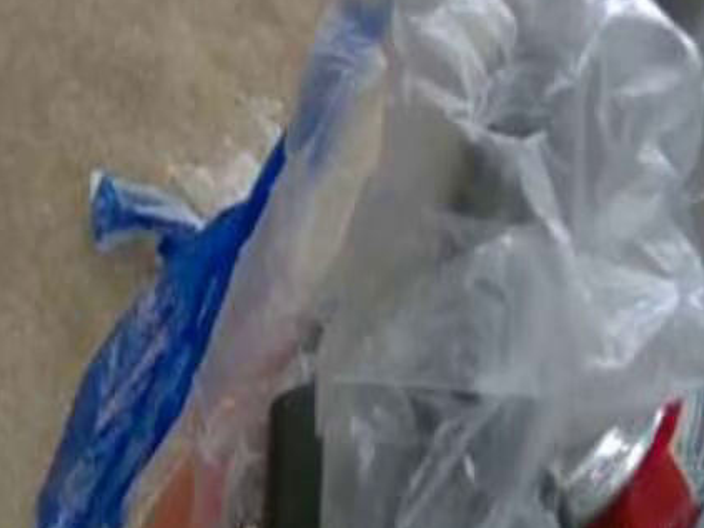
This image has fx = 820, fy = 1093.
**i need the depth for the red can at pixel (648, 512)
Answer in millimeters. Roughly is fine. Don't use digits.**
One hundred thirty-three millimetres.

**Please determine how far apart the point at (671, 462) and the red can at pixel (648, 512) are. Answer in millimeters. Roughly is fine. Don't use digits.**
Seven millimetres.

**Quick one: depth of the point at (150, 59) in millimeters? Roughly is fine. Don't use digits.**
Seven hundred twenty millimetres.

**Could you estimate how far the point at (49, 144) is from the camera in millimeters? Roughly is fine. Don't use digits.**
Five hundred ninety-five millimetres.

